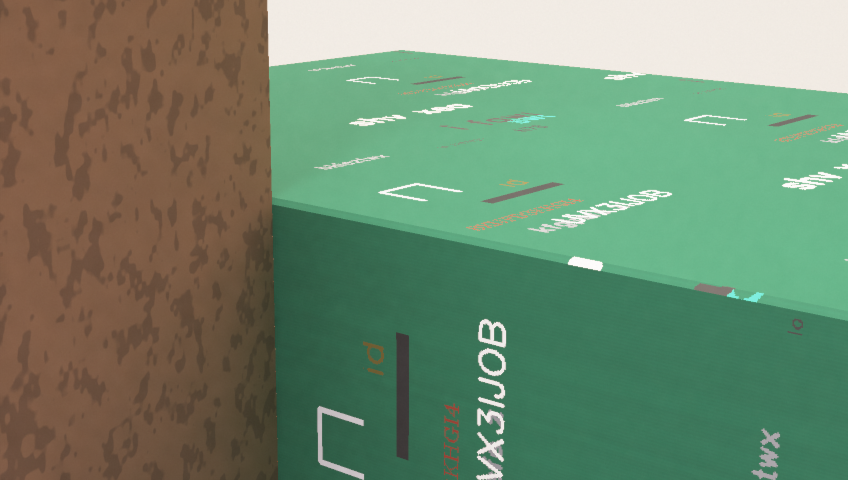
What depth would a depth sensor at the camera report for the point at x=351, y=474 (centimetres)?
19.9 cm.
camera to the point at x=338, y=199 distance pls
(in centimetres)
19.9 cm.
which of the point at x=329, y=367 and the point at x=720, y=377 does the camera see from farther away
The point at x=329, y=367.
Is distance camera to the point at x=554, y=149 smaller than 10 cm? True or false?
False.
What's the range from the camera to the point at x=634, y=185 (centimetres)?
20.9 cm.
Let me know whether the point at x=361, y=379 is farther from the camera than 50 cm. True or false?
False.
